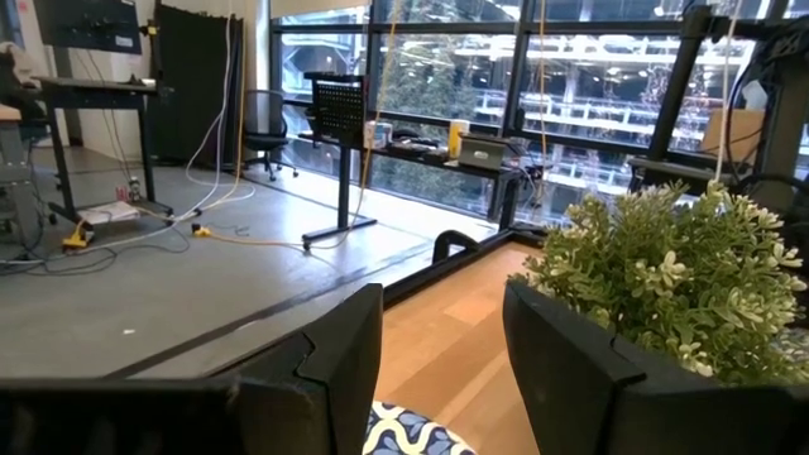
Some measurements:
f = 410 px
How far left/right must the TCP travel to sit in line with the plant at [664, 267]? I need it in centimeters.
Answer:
13.4 centimetres to the right
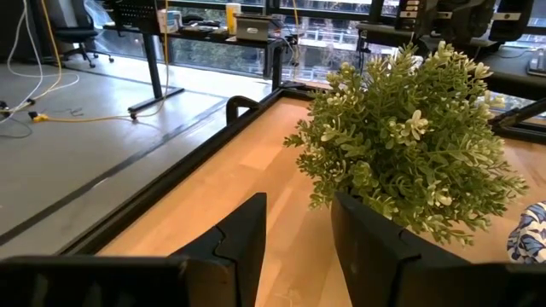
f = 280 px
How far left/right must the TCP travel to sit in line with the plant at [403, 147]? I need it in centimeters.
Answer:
8.3 centimetres to the right
